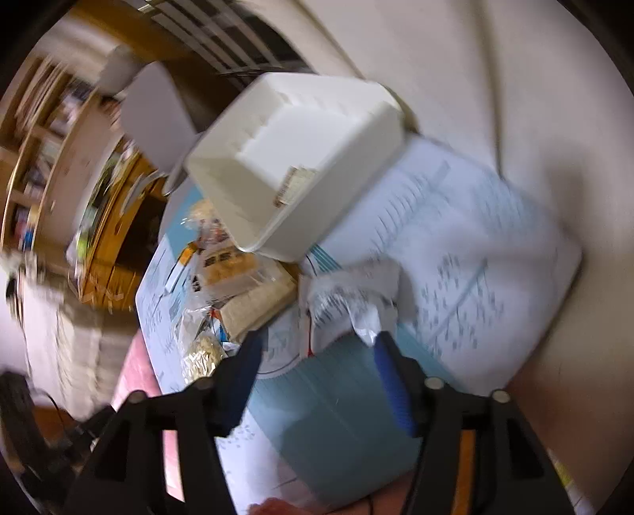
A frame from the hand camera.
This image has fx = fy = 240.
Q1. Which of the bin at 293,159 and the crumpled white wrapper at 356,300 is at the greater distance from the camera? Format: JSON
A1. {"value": "bin"}

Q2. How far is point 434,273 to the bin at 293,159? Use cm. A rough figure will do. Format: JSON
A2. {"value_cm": 28}

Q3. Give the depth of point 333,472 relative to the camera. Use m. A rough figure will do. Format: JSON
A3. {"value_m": 0.22}

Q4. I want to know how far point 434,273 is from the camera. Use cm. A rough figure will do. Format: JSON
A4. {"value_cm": 23}

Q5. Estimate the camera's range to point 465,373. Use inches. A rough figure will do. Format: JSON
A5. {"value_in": 8}

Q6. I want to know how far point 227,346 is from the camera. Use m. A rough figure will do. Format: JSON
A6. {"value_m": 0.32}

